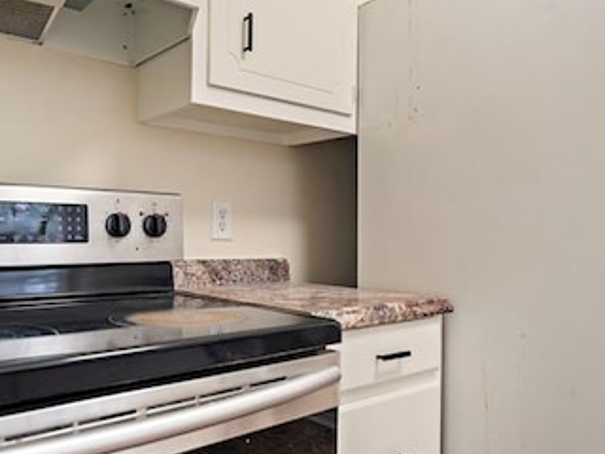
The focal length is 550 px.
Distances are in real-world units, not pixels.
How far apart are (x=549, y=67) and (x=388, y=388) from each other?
0.82 metres

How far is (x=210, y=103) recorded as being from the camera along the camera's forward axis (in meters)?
1.34

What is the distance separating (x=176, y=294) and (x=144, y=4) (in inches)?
29.5

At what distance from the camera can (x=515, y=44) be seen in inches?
53.7

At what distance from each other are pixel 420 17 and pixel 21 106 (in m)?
1.07

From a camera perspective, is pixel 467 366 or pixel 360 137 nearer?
pixel 467 366

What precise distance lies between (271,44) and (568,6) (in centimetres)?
69

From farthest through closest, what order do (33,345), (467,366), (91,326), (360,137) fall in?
(360,137), (467,366), (91,326), (33,345)

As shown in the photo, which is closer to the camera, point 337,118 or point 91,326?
point 91,326

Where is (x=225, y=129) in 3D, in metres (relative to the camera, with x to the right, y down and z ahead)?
(-0.24, -0.30, 1.69)

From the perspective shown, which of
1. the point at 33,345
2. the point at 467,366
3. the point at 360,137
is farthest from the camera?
the point at 360,137

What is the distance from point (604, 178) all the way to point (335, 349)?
668mm

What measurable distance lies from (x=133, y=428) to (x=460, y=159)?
1.07m

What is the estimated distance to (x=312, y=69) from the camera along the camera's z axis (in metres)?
1.57

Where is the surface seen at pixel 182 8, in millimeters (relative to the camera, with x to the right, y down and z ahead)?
(-291, -521, 1304)

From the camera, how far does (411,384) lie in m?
1.35

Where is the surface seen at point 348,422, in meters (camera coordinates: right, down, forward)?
(0.10, 0.42, 1.18)

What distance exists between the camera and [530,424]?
1310 millimetres

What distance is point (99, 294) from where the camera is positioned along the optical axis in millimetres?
1259

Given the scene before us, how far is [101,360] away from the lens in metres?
0.68

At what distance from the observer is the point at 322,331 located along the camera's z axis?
1007 millimetres

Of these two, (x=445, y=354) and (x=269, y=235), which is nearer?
(x=445, y=354)

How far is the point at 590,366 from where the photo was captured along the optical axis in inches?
48.2
